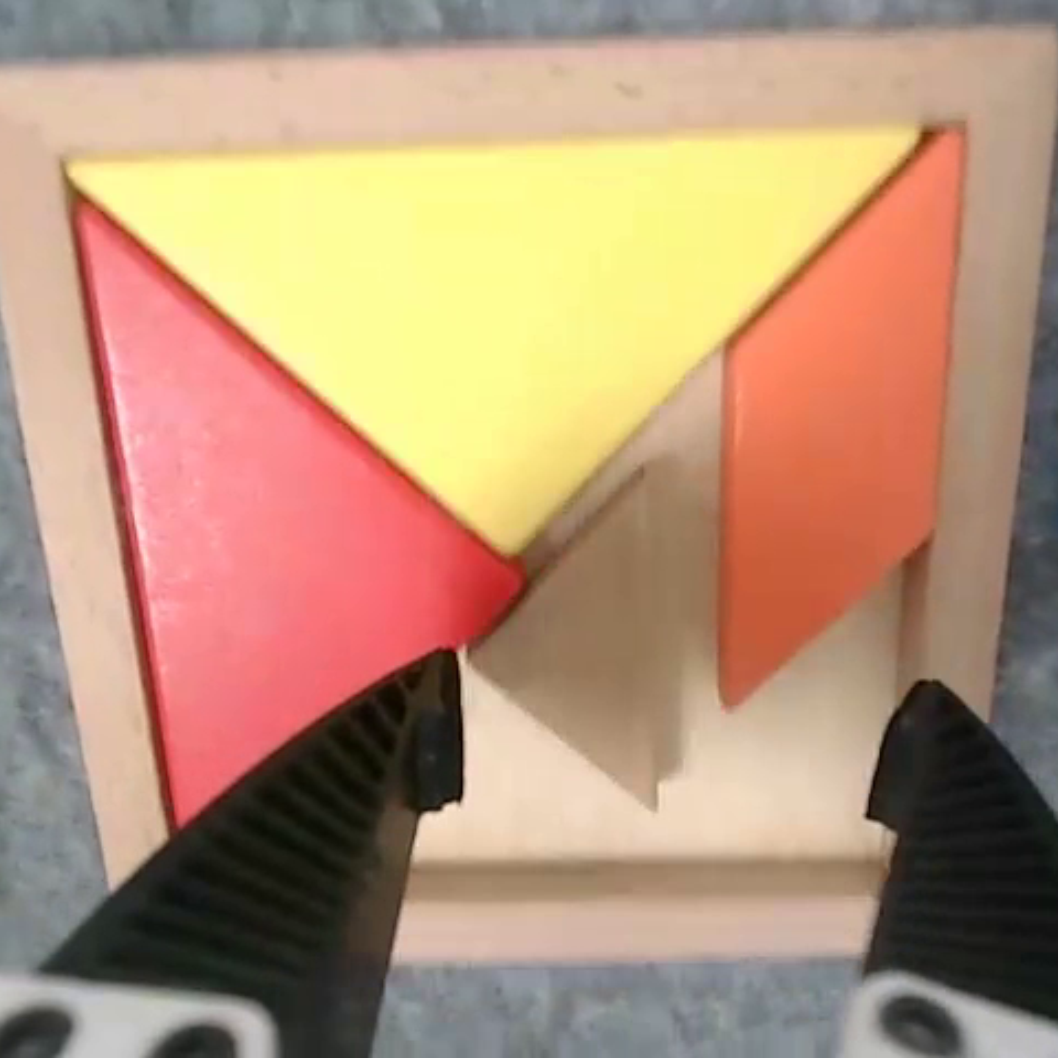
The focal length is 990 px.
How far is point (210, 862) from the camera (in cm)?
9.0
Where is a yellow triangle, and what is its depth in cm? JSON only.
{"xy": [483, 285], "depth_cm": 12.0}
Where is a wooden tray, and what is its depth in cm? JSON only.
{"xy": [508, 78], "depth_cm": 11.2}
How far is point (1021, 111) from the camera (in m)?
0.11
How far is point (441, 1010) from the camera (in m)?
0.16
